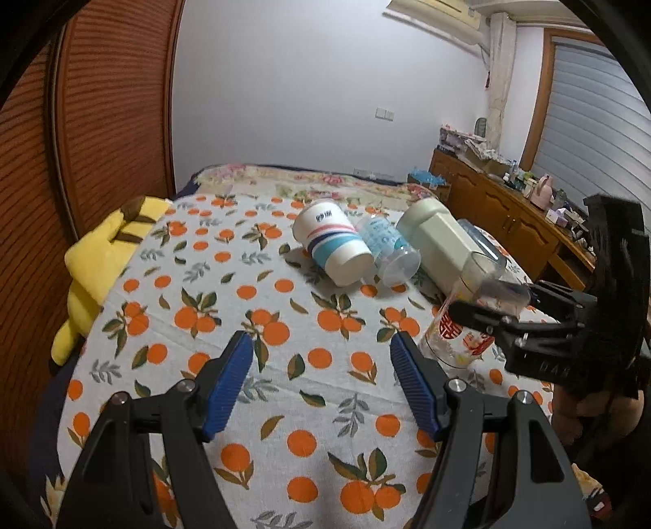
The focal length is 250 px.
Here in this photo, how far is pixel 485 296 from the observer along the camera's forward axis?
0.148m

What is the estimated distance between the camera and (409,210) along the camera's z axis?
1.016 feet

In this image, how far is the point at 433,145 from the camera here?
2.067m

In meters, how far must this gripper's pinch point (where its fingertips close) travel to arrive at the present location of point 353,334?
0.109

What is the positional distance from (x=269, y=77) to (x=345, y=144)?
2.933 ft

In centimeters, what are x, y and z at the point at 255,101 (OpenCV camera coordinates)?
(-55.6, -137.5, 164.9)

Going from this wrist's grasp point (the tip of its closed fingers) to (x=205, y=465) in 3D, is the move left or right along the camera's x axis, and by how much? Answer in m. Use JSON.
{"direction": "left", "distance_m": 0.031}

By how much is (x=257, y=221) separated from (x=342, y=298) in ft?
0.607

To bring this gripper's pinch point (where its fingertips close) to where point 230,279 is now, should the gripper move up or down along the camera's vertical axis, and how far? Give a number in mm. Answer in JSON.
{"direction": "up", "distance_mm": 25}

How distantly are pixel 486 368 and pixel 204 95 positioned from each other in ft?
7.645

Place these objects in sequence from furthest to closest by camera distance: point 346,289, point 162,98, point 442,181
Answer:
point 442,181, point 162,98, point 346,289

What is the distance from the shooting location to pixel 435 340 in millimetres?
184

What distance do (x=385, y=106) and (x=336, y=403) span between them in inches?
90.71

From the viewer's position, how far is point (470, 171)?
1633 millimetres

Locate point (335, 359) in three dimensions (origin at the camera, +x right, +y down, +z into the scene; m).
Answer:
(0.010, 0.077, 0.208)

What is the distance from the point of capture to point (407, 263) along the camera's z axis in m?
0.277

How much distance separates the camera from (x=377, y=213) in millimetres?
453

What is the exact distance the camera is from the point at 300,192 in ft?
3.736

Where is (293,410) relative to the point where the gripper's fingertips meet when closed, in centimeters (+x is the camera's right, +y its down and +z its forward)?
(-2.2, 7.0, 3.5)

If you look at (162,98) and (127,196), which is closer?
(127,196)

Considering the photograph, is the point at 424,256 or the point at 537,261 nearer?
the point at 424,256

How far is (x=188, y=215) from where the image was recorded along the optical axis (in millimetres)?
345

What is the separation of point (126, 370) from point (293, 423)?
0.148 metres

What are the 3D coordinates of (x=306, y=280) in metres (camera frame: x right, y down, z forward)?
(-0.019, 0.011, 0.281)

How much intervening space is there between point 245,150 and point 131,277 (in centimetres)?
202.7

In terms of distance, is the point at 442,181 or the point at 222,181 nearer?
the point at 222,181

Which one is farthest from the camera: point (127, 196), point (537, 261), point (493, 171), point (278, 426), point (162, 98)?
point (493, 171)
